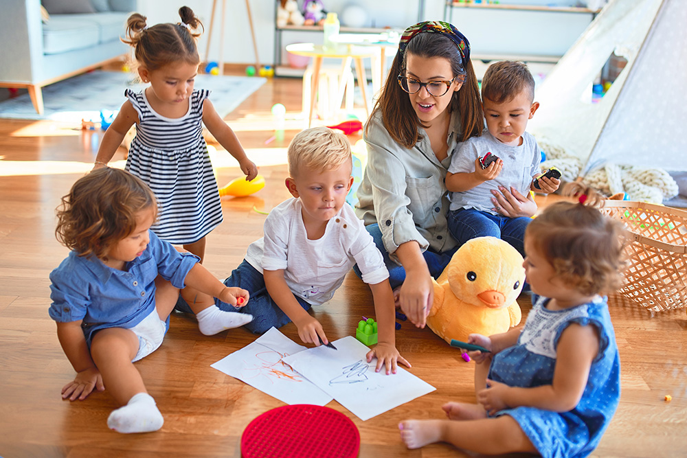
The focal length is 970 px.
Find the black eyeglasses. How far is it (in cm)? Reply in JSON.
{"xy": [428, 86], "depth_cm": 251.7}
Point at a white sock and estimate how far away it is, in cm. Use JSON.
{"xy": [137, 415], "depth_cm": 205.6}
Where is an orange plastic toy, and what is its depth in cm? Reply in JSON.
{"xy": [242, 187], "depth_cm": 345.3}
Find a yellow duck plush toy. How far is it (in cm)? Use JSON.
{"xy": [478, 290], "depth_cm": 237.9}
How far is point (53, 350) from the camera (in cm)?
236.7
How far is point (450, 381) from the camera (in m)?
2.306
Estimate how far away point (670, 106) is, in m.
3.695
